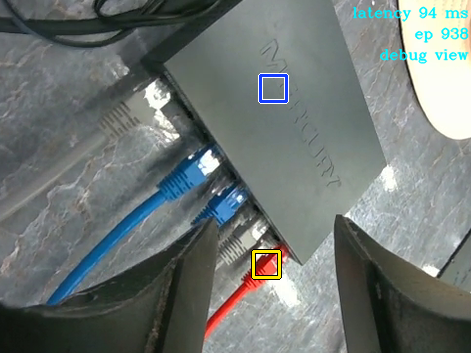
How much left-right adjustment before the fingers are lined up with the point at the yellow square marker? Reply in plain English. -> I'd say 0.006 metres to the left.
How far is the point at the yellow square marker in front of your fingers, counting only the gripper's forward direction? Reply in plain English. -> Approx. 0.032 metres.
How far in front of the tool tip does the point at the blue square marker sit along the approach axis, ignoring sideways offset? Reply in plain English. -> 0.080 metres from the fingertips.
